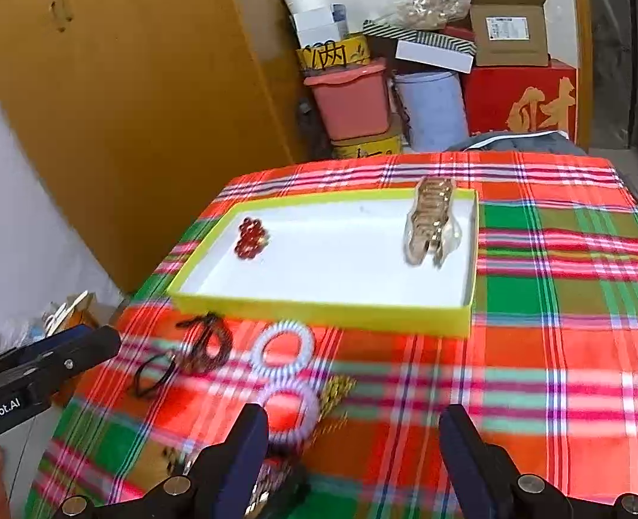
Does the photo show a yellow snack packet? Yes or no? no
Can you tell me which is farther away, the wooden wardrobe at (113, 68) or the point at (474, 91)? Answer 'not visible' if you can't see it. the point at (474, 91)
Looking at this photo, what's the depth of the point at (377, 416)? 21.1 centimeters
